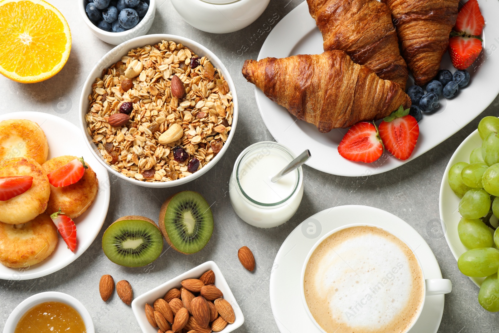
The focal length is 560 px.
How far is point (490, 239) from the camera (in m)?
0.490
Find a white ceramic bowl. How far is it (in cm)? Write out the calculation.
Location: (116, 58)
Endpoints: (94, 67), (229, 143)
Span in pixels = √((229 - 94)² + (143 - 67)²) = 155 px
Physical span ≈ 13.7 cm
Depth = focal length · physical span / span in pixels = 560 · 13.7 / 155 = 49.5 cm
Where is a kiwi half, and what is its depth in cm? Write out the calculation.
Location: (133, 242)
Endpoints: (102, 243), (162, 239)
Span in pixels = √((162 - 102)² + (243 - 239)²) = 60 px
Physical span ≈ 5.5 cm
Depth = focal length · physical span / span in pixels = 560 · 5.5 / 60 = 51.3 cm
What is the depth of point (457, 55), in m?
0.515
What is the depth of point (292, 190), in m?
0.479
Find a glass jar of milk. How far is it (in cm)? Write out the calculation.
Location: (260, 187)
Endpoints: (264, 141), (266, 227)
Span in pixels = √((266 - 264)² + (227 - 141)²) = 86 px
Physical span ≈ 7.5 cm
Depth = focal length · physical span / span in pixels = 560 · 7.5 / 86 = 48.8 cm
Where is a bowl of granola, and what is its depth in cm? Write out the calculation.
Location: (159, 110)
Endpoints: (81, 124), (237, 97)
Span in pixels = √((237 - 81)² + (124 - 97)²) = 158 px
Physical span ≈ 14.1 cm
Depth = focal length · physical span / span in pixels = 560 · 14.1 / 158 = 50.0 cm
